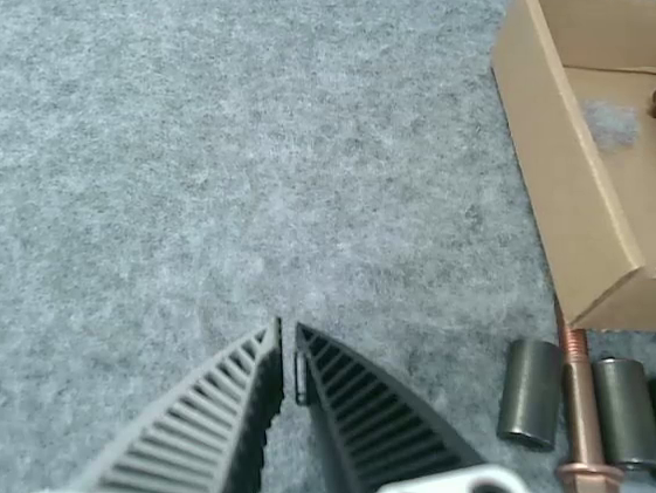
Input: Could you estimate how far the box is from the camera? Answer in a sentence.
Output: I'd estimate 6.9in.
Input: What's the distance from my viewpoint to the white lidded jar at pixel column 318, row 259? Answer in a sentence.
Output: This photo doesn't show any white lidded jar.
